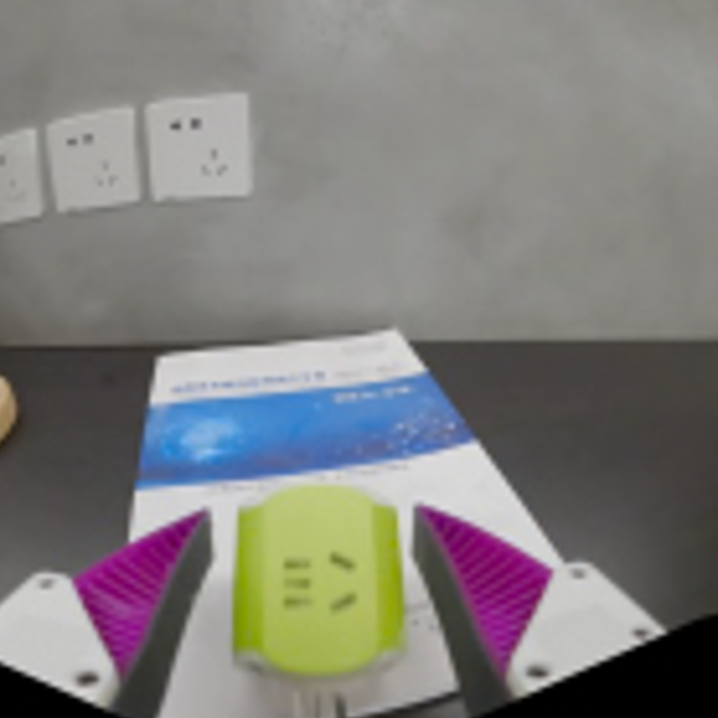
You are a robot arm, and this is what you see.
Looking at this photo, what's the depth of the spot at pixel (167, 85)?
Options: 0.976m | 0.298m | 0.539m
0.298m
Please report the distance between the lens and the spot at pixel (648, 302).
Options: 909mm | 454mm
454mm
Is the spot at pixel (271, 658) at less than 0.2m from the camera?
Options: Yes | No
Yes
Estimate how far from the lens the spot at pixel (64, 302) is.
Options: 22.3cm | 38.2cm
38.2cm
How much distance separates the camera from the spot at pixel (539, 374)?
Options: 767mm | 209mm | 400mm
400mm
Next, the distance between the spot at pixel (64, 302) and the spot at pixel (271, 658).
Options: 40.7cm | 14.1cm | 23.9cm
40.7cm
